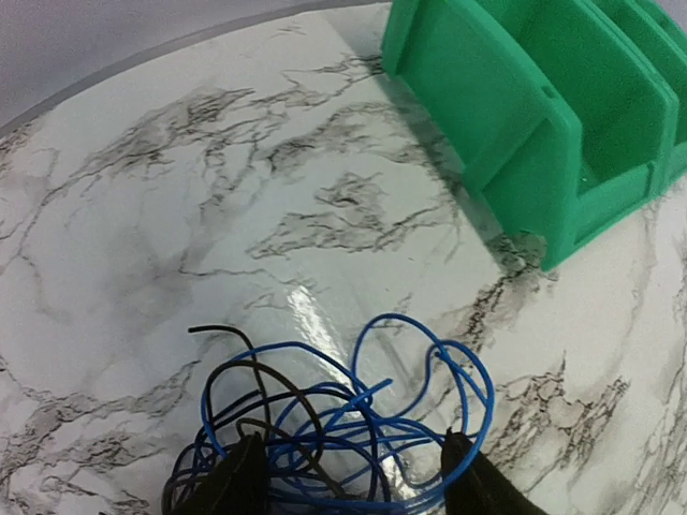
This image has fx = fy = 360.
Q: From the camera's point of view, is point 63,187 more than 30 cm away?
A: no
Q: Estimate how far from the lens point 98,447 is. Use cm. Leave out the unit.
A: 11.7
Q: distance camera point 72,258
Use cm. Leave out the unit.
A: 14.1
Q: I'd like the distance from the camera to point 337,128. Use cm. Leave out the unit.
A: 18.5
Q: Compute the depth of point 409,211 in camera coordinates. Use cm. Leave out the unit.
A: 17.4
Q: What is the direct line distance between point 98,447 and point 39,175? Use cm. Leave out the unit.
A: 15.2
